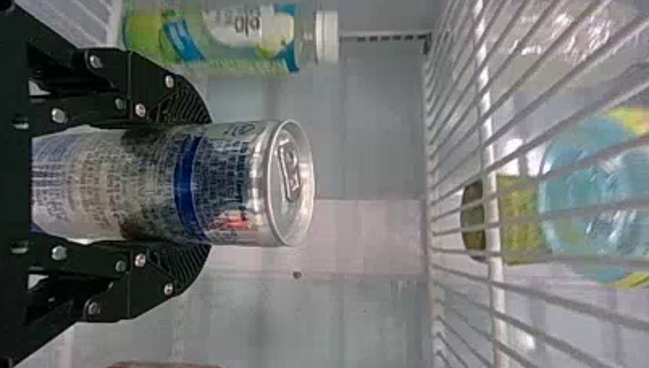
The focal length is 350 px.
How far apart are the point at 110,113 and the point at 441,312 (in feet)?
1.11

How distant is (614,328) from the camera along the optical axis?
373 mm

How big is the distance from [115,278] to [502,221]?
0.19 metres

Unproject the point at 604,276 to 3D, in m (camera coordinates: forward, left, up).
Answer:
(0.128, -0.103, -0.034)

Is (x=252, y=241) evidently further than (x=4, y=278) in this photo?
Yes

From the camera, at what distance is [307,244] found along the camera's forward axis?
15.80 inches

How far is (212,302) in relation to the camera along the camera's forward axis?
1.346ft

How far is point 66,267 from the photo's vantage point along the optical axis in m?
0.10

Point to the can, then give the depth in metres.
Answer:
(236, 179), 0.129 metres

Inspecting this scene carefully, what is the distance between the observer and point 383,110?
0.42 meters

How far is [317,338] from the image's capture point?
0.39 m

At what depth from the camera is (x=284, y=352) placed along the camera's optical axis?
39.5cm

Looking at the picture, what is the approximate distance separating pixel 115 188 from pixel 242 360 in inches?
12.81

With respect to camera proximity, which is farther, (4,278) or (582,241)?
(582,241)

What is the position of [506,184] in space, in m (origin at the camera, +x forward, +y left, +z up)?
(0.214, -0.111, 0.000)

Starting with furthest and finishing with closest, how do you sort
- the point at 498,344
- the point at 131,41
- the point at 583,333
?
the point at 583,333, the point at 131,41, the point at 498,344

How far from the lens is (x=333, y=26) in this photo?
0.923ft

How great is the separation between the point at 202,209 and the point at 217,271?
29.8cm
